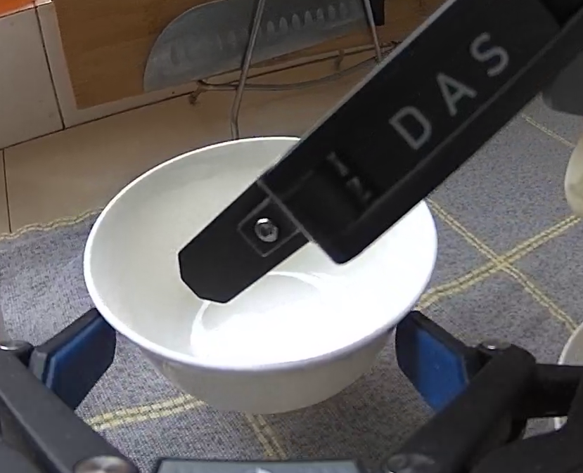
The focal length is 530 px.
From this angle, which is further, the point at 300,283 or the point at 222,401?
the point at 300,283

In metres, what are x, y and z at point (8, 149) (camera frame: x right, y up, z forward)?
(-0.231, 0.068, 0.380)

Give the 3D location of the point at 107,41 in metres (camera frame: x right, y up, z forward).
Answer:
(-0.115, 0.122, 0.299)

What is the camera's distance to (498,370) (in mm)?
91

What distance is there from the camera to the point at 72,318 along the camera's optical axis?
0.239 m

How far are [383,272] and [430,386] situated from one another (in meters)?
0.052

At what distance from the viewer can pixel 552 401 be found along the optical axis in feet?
0.301

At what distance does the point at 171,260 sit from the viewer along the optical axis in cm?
18.0

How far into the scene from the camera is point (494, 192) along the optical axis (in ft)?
1.050

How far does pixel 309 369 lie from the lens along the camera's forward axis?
11.7cm

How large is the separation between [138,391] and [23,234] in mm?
141

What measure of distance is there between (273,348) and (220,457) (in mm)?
62

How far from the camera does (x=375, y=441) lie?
7.73 inches

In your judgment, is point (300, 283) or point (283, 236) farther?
point (300, 283)

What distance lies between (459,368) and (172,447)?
13.1cm

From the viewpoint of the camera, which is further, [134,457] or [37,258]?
[37,258]

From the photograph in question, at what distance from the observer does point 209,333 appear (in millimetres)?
173
